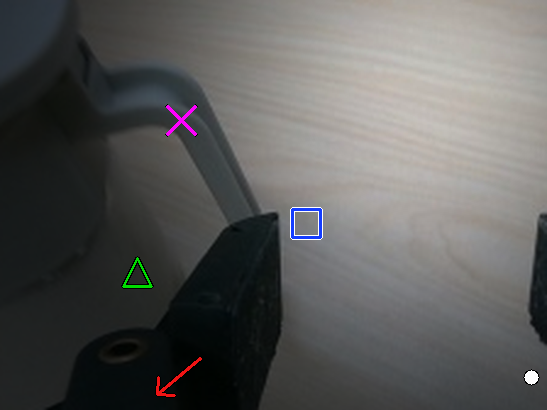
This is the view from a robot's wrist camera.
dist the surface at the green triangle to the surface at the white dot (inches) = 5
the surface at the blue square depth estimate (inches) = 9
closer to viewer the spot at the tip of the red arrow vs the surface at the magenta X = spot at the tip of the red arrow
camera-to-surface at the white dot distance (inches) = 6
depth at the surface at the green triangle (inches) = 7
